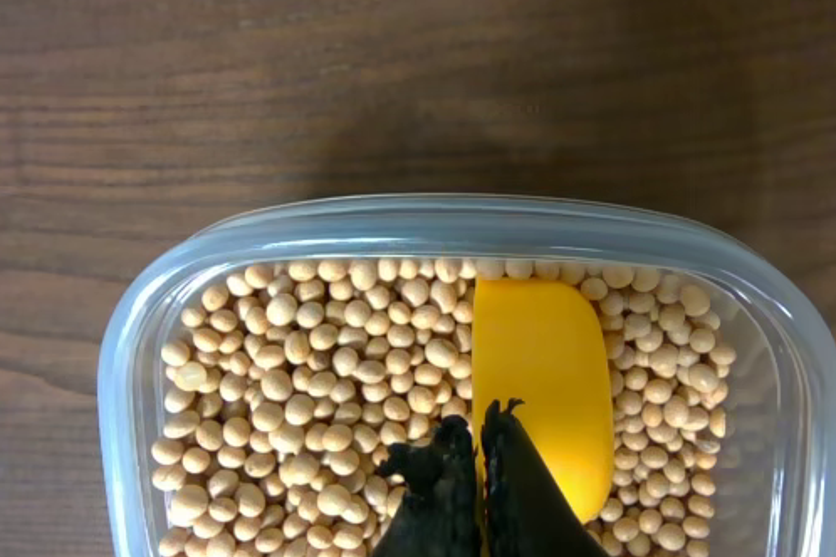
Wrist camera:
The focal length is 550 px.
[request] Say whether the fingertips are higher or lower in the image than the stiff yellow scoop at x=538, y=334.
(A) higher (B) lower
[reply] B
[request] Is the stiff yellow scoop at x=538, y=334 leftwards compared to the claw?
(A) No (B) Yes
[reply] A
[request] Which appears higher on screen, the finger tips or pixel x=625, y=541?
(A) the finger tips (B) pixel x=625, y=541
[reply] A
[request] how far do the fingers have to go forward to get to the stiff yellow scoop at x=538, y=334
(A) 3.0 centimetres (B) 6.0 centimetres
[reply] A
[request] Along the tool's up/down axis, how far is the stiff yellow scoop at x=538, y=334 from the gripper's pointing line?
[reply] up by 0.9 centimetres
